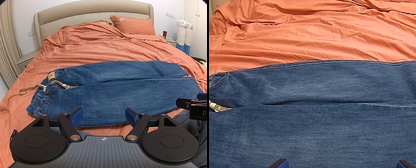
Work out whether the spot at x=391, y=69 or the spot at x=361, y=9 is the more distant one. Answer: The spot at x=361, y=9
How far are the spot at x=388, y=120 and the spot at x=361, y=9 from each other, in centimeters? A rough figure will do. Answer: 80 cm
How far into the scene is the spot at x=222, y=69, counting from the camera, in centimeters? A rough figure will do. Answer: 69 cm
